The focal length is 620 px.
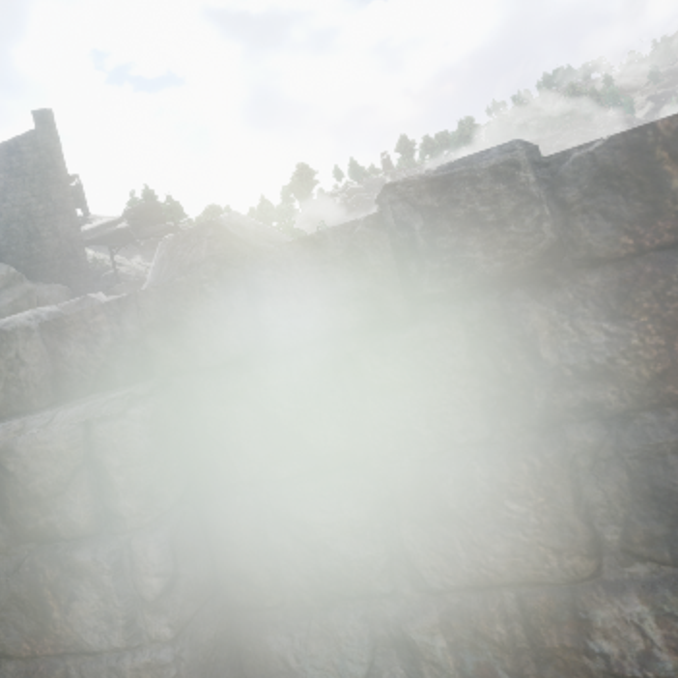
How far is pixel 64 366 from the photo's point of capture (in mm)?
2235

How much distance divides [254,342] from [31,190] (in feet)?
134

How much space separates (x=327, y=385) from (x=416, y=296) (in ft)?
1.33

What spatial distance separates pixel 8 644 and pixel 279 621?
897 millimetres

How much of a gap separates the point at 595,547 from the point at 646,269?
0.78 metres

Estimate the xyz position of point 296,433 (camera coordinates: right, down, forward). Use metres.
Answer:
(-0.15, 0.29, 2.06)

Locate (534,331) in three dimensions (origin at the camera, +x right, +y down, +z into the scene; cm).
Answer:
(54, -3, 183)

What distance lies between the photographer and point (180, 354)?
6.91 ft

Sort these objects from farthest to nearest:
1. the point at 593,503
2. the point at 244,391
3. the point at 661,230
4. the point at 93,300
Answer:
1. the point at 93,300
2. the point at 244,391
3. the point at 593,503
4. the point at 661,230

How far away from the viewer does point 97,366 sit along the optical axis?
220 cm

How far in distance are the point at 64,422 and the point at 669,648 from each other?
183cm

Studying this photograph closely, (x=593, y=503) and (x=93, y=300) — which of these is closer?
(x=593, y=503)

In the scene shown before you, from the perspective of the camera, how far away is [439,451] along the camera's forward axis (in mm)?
1951

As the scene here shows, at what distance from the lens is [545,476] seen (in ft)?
6.20

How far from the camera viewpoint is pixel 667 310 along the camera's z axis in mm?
1739

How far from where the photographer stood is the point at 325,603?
2.15m

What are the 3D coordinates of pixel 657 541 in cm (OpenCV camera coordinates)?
(84, 53, 185)

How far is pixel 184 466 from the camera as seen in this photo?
2124 millimetres

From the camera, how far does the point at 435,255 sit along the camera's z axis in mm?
1824

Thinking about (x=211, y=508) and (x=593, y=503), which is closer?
(x=593, y=503)

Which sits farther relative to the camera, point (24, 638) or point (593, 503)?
point (24, 638)

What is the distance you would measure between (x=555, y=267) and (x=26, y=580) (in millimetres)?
1914

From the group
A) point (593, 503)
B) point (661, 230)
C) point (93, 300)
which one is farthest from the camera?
point (93, 300)
